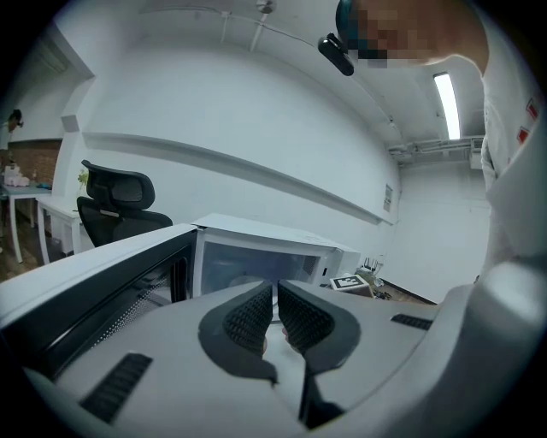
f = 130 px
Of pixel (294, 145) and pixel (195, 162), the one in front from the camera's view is pixel (195, 162).
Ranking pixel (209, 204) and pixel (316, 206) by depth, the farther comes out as pixel (316, 206).
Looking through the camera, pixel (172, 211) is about 1.08 m away.
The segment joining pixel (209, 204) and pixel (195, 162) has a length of 0.45 m.
